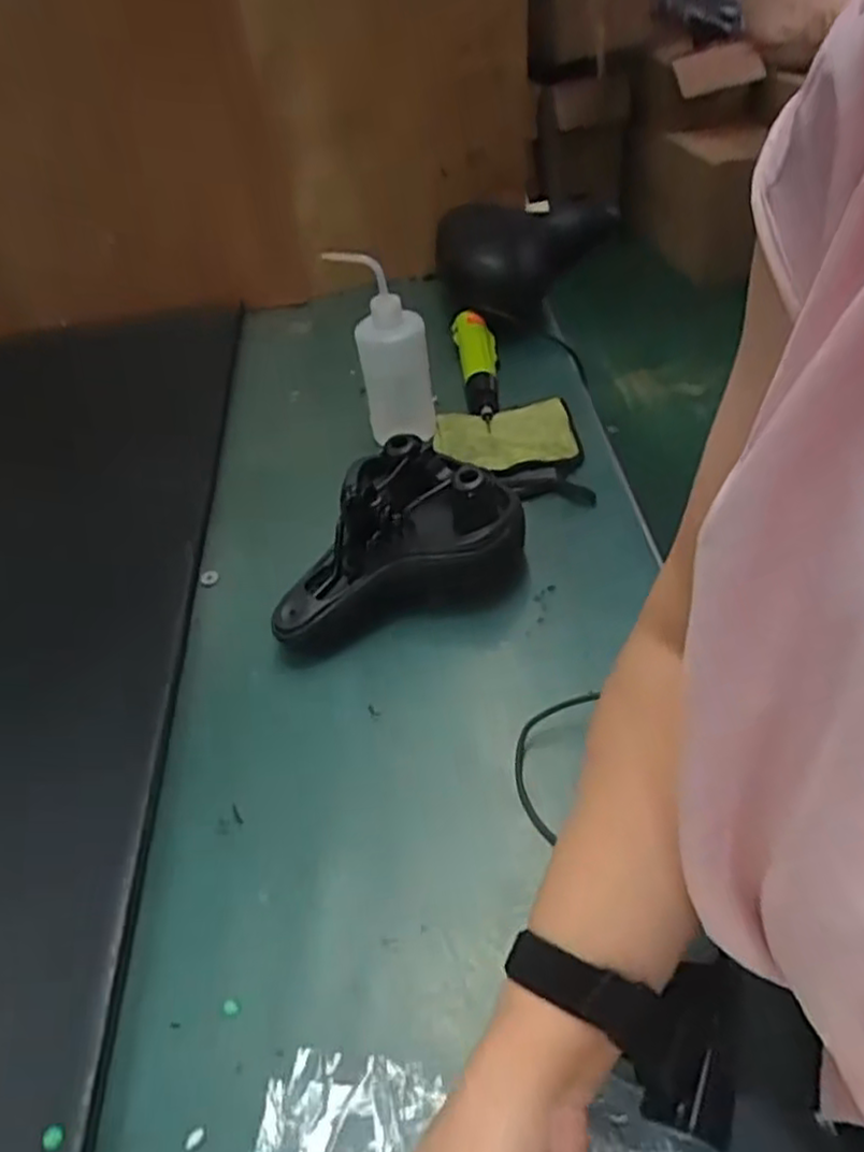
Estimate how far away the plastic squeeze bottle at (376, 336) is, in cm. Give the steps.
Edge pixels: (362, 253), (414, 435)
Actual size ≈ 21.6 cm
Size in the image = √((414 − 362)² + (435 − 253)²) = 189 px
Focal length ≈ 770 px
Distance from the camera = focal length × actual size / size in the image = 770 × 21.6 / 189 = 88.0 cm
